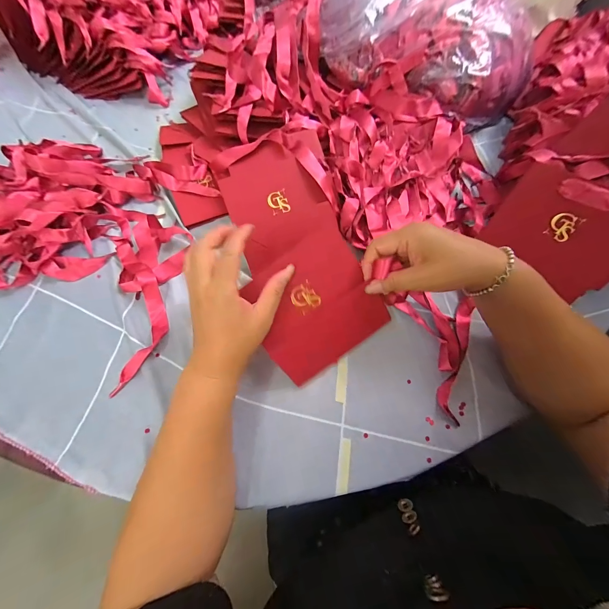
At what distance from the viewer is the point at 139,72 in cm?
49.8

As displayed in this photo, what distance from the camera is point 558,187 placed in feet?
1.053

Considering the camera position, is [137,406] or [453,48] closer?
[137,406]

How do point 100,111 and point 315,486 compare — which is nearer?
point 315,486

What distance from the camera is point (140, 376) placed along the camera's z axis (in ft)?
1.084

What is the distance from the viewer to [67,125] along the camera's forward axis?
504 millimetres

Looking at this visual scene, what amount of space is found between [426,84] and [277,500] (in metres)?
0.590

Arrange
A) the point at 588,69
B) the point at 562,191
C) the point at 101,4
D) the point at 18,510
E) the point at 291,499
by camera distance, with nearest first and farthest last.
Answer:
the point at 291,499, the point at 562,191, the point at 588,69, the point at 101,4, the point at 18,510

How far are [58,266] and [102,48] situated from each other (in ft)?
1.423

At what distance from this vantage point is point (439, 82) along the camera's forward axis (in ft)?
1.302

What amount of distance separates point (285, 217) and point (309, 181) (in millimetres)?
60

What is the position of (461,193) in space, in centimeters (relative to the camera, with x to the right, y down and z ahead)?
(24.1, -17.1, 41.3)

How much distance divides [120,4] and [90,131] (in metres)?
0.249

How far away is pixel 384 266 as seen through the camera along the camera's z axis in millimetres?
272

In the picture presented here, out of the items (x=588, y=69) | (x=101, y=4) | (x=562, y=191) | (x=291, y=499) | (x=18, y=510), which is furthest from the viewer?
(x=18, y=510)

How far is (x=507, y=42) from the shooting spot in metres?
0.395

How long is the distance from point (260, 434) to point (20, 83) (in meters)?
0.847

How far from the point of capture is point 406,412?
1.051 feet

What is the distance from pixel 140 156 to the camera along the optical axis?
468 mm

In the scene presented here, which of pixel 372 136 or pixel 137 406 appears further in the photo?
pixel 372 136

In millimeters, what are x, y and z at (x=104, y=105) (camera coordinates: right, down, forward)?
(-391, -390, 526)

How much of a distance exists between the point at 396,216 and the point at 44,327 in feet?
1.664

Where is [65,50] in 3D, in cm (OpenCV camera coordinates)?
(-45.1, -47.9, 50.8)
